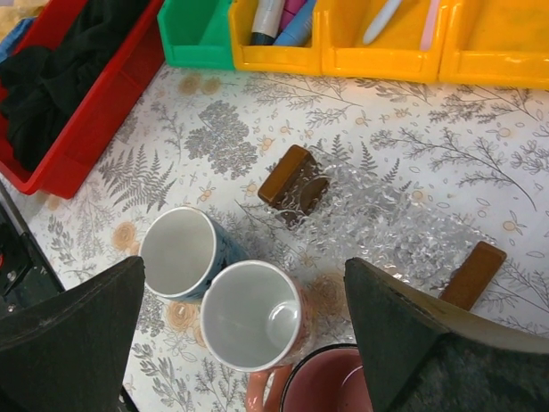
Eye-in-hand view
[INFO] end effector advance needed to reach the blue mug at pixel <188, 249>: 14.1 cm
[INFO] the dark pink mug at pixel <324, 401> vs the yellow bin at pixel <493, 39> nearest fingers: the dark pink mug
[INFO] the pink-lined mug at pixel <257, 309> lateral side relative to the gripper: right
[INFO] sensor-to-pink-lined mug at pixel <257, 309> distance: 36.1 cm
[INFO] the blue mug at pixel <188, 249> L-R distance from jaws: 5.7 cm to the left
